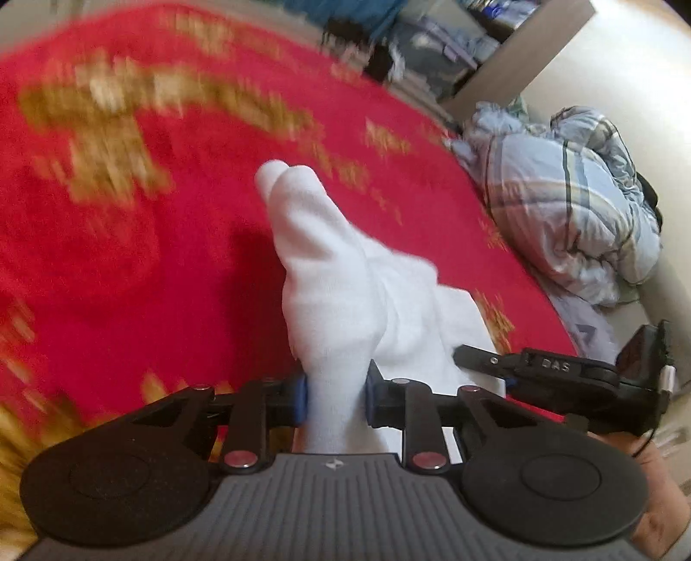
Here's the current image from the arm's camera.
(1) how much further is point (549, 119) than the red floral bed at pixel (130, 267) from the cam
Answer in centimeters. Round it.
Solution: 106
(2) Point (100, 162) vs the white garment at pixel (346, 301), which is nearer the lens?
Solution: white garment at pixel (346, 301)
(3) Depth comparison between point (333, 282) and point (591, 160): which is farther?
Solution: point (591, 160)
